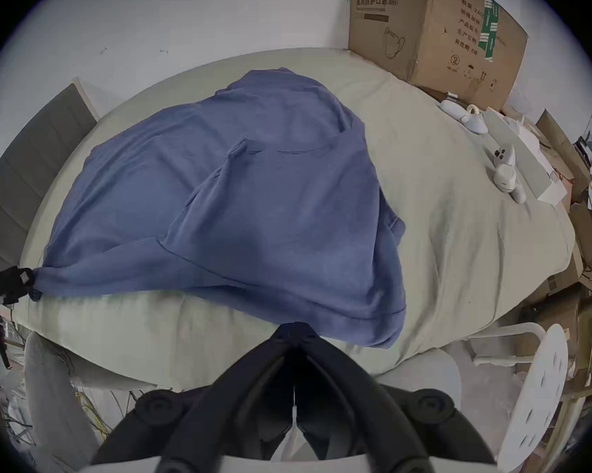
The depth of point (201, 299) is 15.1 cm.
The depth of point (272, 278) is 15.3 cm.
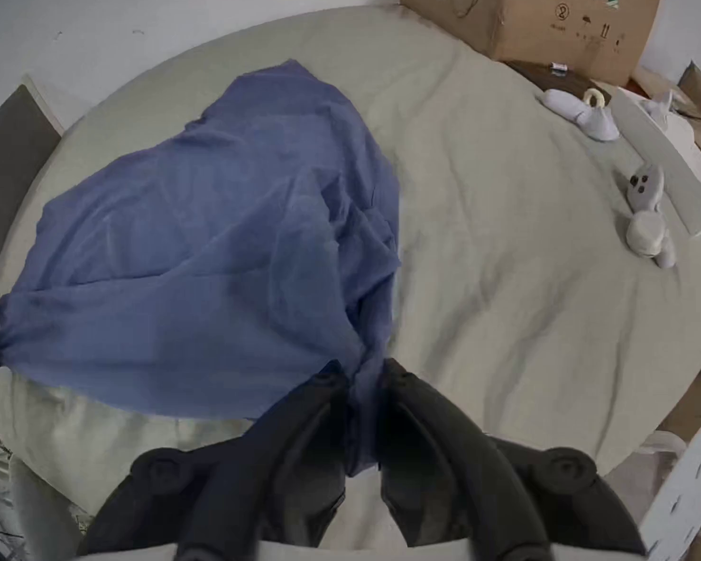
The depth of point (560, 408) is 14.1 cm.
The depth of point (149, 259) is 20.9 cm.
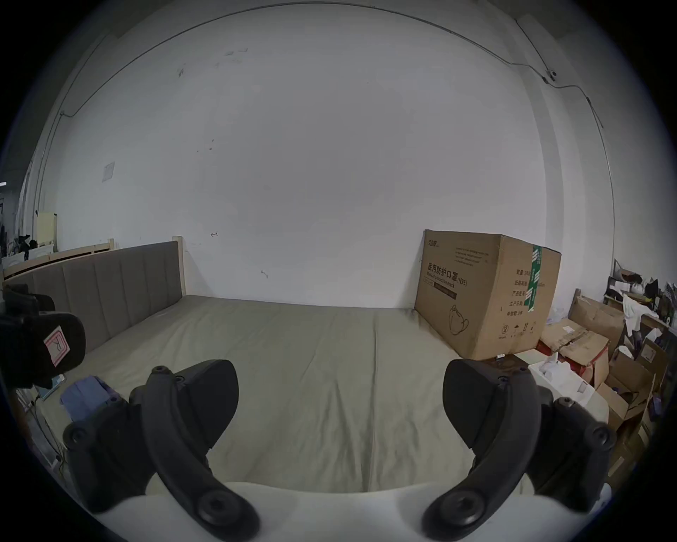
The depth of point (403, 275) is 114.9 cm.
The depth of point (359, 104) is 90.1 cm.
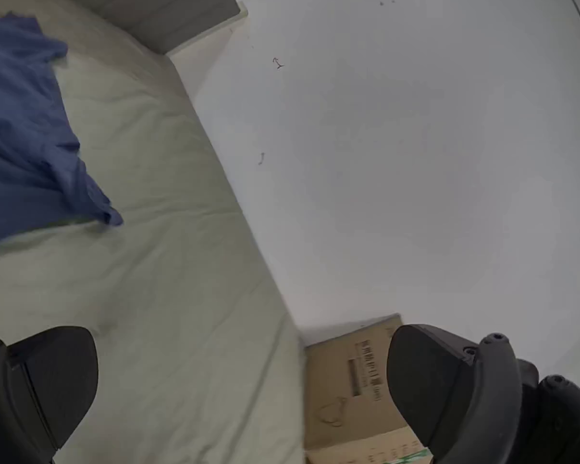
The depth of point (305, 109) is 98.9 cm.
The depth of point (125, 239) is 34.6 cm.
